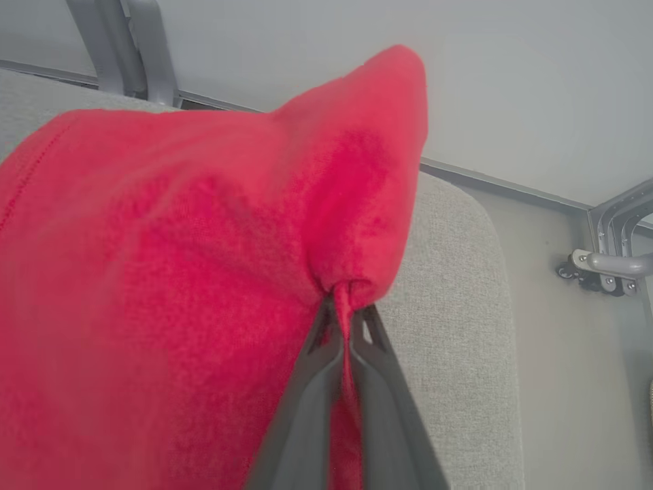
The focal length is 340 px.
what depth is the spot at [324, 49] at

45.5 cm, roughly.

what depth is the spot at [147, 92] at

55.3 cm, roughly.

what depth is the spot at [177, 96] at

57.0 cm, roughly.

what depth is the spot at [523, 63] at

42.9 cm, roughly.

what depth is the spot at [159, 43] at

47.3 cm, roughly.

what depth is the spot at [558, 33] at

38.3 cm, roughly.

